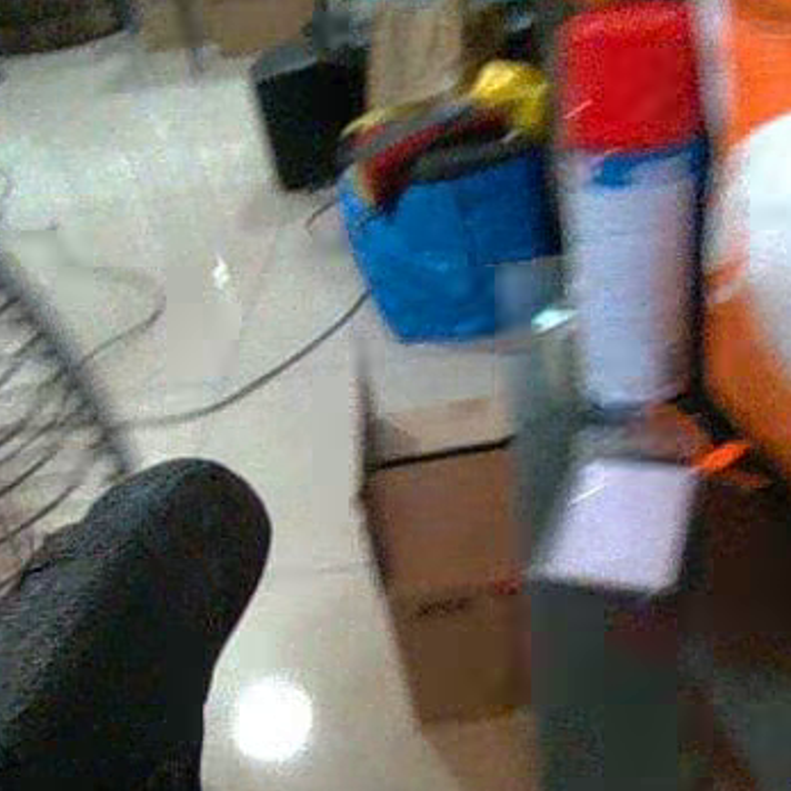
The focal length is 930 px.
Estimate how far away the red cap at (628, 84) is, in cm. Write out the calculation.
Actual size: about 5.7 cm
Edge pixels: (625, 4), (632, 150)
Apparent size = sqrt((632 - 625)^2 + (150 - 4)^2) = 146 px
Distance = focal length * actual size / apparent size = 930 * 5.7 / 146 = 36.3 cm
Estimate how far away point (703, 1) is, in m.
0.32
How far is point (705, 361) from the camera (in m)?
0.46
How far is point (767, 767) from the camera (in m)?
0.32
